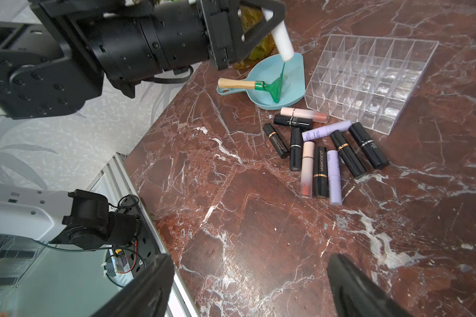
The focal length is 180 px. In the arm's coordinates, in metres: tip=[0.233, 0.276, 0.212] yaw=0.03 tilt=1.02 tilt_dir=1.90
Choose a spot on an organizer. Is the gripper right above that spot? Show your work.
Organizer: pixel (366, 98)
Spot straight below the gripper: (312, 261)
Error right in the picture: about 0.127 m
Error up in the picture: about 0.227 m
Picture right, in the arm's axes = (cos(yaw), sin(yaw)) = (cos(0.03), sin(0.03)) = (1.000, 0.030)
Picture up, in the arm's axes = (-sin(yaw), cos(yaw)) = (-0.030, 1.000)
Move = error right * picture right + error up * picture up = 0.127 * (1.000, 0.030) + 0.227 * (-0.030, 1.000) = (0.120, 0.231) m
New position = tip + move = (0.233, 0.276) + (0.120, 0.231) = (0.353, 0.507) m
Distance to move = sqrt(0.120^2 + 0.231^2) = 0.260 m
Lined up (within 0.02 m)? 0.260 >= 0.02, so no
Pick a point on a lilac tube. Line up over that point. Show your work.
Lilac tube: pixel (333, 160)
Spot straight below the gripper: (312, 261)
Error right in the picture: about 0.056 m
Error up in the picture: about 0.134 m
Picture right, in the arm's axes = (cos(yaw), sin(yaw)) = (cos(0.03), sin(0.03)) = (1.000, 0.030)
Picture up, in the arm's axes = (-sin(yaw), cos(yaw)) = (-0.030, 1.000)
Move = error right * picture right + error up * picture up = 0.056 * (1.000, 0.030) + 0.134 * (-0.030, 1.000) = (0.052, 0.136) m
New position = tip + move = (0.233, 0.276) + (0.052, 0.136) = (0.285, 0.412) m
Distance to move = sqrt(0.052^2 + 0.136^2) = 0.146 m
Lined up before the move (within 0.02 m)? 0.146 >= 0.02, so no
